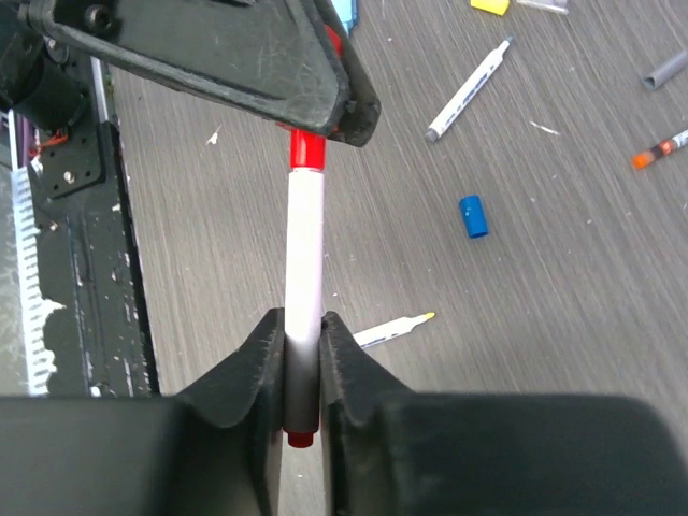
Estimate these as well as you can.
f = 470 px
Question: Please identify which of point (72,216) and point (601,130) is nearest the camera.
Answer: Point (601,130)

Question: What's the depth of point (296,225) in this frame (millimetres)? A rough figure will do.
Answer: 109 mm

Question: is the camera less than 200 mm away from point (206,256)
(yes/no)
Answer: No

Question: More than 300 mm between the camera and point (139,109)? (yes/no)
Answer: Yes

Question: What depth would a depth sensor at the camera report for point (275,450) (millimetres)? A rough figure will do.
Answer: 103 mm

